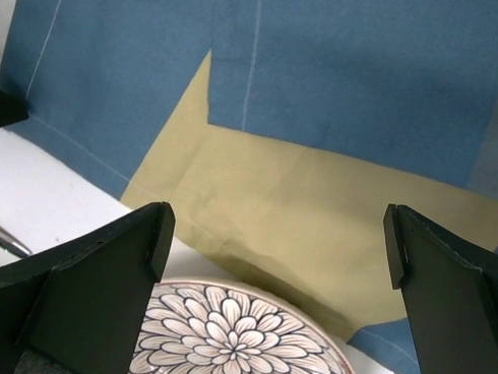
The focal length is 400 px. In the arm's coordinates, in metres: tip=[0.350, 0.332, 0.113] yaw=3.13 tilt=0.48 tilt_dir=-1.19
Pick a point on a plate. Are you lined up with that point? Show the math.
Plate: pixel (233, 353)
Where the gripper would land: (312, 134)
Error right in the picture ~ -0.063 m
Error up in the picture ~ -0.196 m
Picture right, in the arm's axes = (cos(yaw), sin(yaw)) = (cos(3.13), sin(3.13)) = (-1.000, 0.012)
Picture up, in the arm's axes = (-sin(yaw), cos(yaw)) = (-0.012, -1.000)
Move = error right * picture right + error up * picture up = -0.063 * (-1.000, 0.012) + (-0.196) * (-0.012, -1.000) = (0.065, 0.195) m
Target = tip + move = (0.350, 0.332) + (0.065, 0.195) = (0.415, 0.527) m
Length of the move = sqrt(0.065**2 + 0.195**2) = 0.206 m
Lined up (within 0.02 m)? 0.206 >= 0.02, so no
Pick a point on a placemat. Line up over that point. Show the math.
Placemat: pixel (365, 53)
Where the gripper would land: (312, 134)
Error right in the picture ~ 0.025 m
Error up in the picture ~ 0.045 m
Picture right, in the arm's axes = (cos(yaw), sin(yaw)) = (cos(3.13), sin(3.13)) = (-1.000, 0.012)
Picture up, in the arm's axes = (-sin(yaw), cos(yaw)) = (-0.012, -1.000)
Move = error right * picture right + error up * picture up = 0.025 * (-1.000, 0.012) + 0.045 * (-0.012, -1.000) = (-0.026, -0.045) m
Target = tip + move = (0.350, 0.332) + (-0.026, -0.045) = (0.324, 0.287) m
Length of the move = sqrt((-0.026)**2 + (-0.045)**2) = 0.052 m
Lined up already (within 0.02 m)? 0.052 >= 0.02, so no
